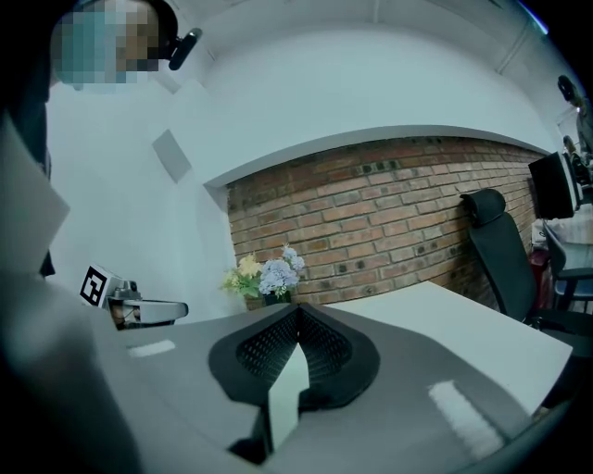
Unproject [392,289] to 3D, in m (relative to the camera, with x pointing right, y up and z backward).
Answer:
(0.398, -0.240, -0.515)

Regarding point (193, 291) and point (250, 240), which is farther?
point (250, 240)

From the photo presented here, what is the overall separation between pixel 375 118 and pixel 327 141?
0.740 feet

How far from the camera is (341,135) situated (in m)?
0.467

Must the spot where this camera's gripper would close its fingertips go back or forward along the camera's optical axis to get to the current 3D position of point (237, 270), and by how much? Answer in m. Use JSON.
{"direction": "forward", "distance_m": 0.364}

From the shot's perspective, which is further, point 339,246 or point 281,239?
point 281,239

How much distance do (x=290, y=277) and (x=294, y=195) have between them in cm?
37.4

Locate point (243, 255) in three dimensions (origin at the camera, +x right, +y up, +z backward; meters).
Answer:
(-0.282, -0.112, -0.667)

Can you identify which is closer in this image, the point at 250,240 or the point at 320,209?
the point at 320,209

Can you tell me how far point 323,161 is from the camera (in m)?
0.607

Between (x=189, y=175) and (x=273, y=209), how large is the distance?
44.3cm

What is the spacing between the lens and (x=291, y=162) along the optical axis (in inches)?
25.12

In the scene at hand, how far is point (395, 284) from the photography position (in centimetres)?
51.3

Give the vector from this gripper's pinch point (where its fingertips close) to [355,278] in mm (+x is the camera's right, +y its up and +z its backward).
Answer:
(242, -135, -446)

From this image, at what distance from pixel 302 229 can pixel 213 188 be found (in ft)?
1.640

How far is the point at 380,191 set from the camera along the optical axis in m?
0.550

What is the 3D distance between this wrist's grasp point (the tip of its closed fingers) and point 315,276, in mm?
506

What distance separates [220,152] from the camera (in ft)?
1.796

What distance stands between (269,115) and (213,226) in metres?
0.569

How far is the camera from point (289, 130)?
0.488 meters

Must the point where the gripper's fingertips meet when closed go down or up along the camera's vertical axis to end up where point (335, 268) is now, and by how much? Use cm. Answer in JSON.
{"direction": "down", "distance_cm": 9.3}

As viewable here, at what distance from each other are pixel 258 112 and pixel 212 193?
0.450 metres

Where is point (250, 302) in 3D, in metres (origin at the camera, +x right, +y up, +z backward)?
(-0.247, -0.347, -0.643)

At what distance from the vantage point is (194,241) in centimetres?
49.4

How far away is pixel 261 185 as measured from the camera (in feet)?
2.184
